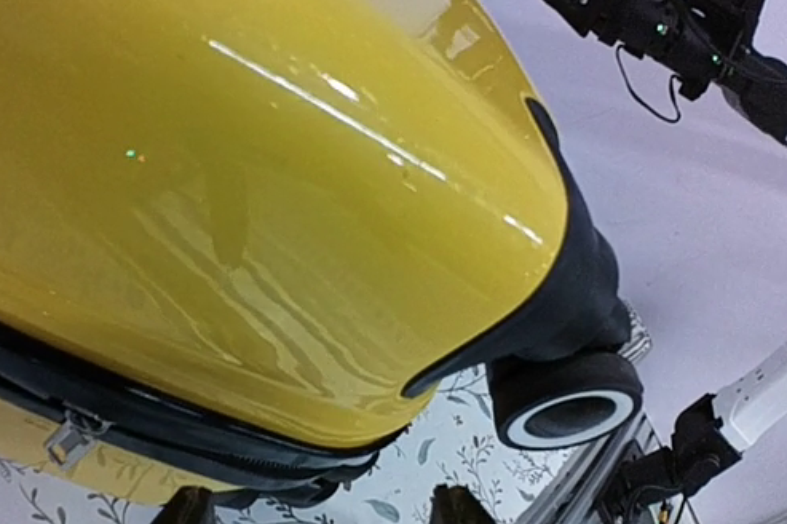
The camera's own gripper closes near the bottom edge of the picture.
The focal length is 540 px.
**Question:** What forward advance puts the fingertips level with the wheel at pixel (562, 403)?
**Answer:** 62 millimetres more.

**Question:** Which way to the wheel at pixel (562, 403) from the tool tip, left or right?
**Answer:** Easy: right.

